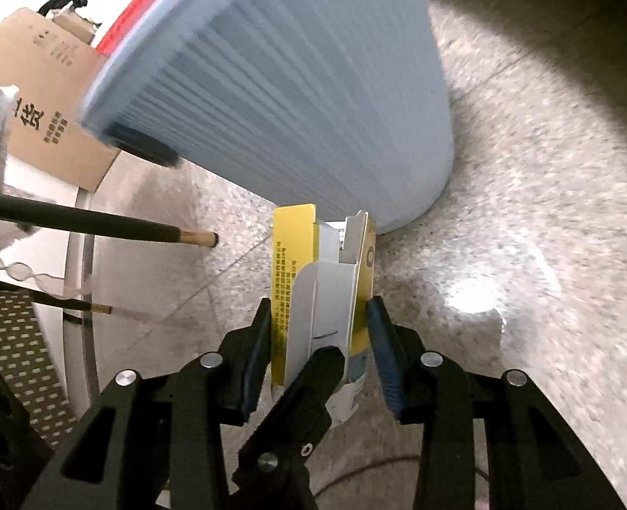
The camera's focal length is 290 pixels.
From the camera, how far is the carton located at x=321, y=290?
4.3 in.
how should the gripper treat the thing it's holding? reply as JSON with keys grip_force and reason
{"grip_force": "light", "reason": "thin cardboard with open flaps, crushes easily"}
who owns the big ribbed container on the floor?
can't tell from the photo
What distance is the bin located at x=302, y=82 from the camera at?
3.9 in.
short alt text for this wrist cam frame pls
Gripper holding an open box near a bin
